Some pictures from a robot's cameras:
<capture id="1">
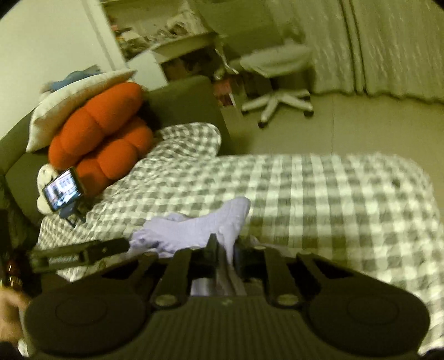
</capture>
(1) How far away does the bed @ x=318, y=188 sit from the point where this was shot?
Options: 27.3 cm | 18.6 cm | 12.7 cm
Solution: 27.3 cm
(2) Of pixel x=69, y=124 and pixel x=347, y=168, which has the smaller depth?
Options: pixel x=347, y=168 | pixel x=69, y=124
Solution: pixel x=347, y=168
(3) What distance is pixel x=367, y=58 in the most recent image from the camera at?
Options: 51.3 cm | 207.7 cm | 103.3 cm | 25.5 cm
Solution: 103.3 cm
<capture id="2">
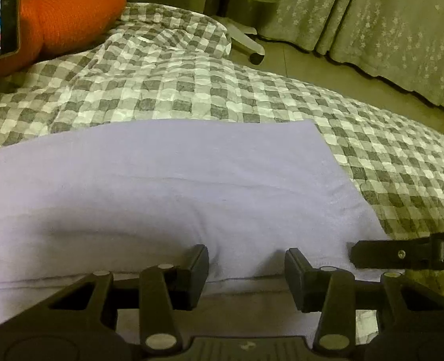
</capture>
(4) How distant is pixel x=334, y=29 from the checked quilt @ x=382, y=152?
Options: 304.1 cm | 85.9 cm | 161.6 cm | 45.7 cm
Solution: 161.6 cm
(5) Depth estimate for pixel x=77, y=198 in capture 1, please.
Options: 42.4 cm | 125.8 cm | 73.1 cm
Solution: 42.4 cm
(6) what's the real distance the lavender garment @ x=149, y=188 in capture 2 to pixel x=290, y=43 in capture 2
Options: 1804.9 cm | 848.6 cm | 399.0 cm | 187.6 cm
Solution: 187.6 cm
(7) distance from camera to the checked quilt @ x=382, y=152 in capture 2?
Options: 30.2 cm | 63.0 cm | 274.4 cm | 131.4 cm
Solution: 30.2 cm
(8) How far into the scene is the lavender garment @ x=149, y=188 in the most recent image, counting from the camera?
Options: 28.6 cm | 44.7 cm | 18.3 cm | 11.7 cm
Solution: 18.3 cm
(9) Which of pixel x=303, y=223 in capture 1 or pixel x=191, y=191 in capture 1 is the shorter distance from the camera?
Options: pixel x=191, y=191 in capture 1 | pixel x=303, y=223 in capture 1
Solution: pixel x=303, y=223 in capture 1
